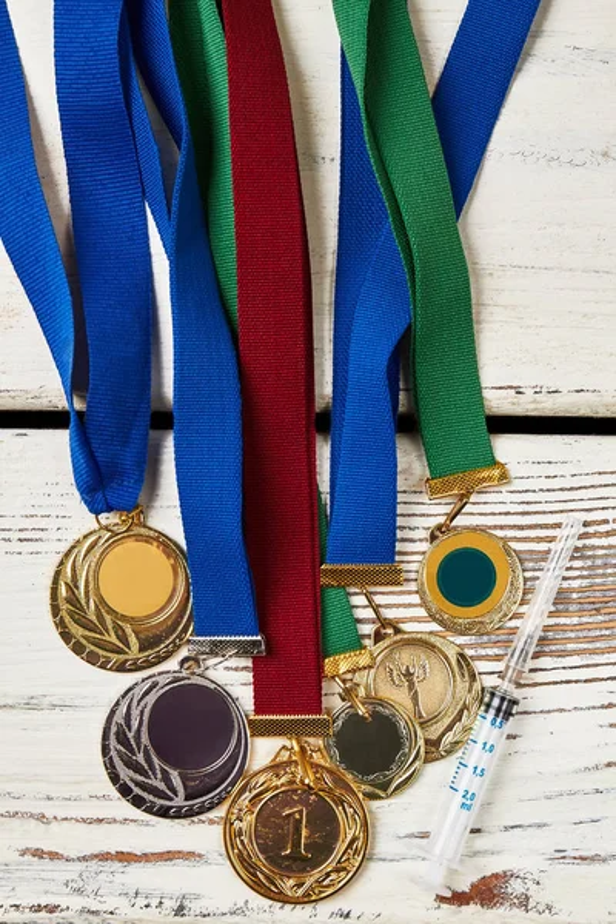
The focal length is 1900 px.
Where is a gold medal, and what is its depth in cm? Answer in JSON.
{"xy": [122, 596], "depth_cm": 58.6}
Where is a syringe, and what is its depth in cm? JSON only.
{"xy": [493, 723], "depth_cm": 58.3}
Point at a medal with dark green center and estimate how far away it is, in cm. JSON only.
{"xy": [470, 581], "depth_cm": 58.8}
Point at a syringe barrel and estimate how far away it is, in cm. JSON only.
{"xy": [470, 780], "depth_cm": 58.3}
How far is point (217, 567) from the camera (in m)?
0.579
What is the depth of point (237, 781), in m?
0.584
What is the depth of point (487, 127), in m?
0.603
